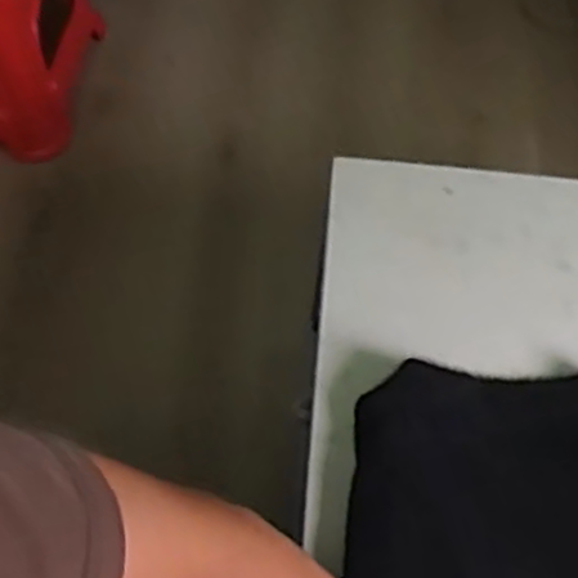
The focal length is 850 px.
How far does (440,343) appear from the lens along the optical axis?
0.632 meters

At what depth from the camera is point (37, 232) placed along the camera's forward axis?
132.5cm

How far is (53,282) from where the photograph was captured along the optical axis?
134.7 centimetres

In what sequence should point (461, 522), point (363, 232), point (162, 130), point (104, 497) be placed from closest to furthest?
1. point (104, 497)
2. point (461, 522)
3. point (363, 232)
4. point (162, 130)

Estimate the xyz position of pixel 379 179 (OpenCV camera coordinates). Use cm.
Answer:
(7.3, -9.0, 68.6)

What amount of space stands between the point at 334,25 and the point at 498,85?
0.900 ft

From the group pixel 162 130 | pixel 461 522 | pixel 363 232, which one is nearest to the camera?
pixel 461 522

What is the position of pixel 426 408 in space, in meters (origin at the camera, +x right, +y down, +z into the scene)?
(0.094, 0.080, 0.586)

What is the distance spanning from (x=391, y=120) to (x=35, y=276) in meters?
0.612

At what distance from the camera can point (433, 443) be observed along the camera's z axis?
1.896 feet

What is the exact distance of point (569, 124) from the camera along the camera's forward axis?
4.226ft

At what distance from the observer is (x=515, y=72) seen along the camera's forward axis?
1310 millimetres

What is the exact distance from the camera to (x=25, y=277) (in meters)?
1.345

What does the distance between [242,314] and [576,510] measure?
85.5 cm

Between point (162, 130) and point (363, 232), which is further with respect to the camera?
point (162, 130)

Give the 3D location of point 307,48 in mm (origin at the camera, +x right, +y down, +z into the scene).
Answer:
(28, -375, 1293)

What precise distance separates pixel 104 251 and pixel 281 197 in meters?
0.293

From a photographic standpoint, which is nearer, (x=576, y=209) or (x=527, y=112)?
(x=576, y=209)

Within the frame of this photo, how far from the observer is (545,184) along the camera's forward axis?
68.4 cm

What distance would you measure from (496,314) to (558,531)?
160 mm

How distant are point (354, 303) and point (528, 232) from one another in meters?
0.149

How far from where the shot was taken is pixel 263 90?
1.286 m

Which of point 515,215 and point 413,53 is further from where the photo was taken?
point 413,53
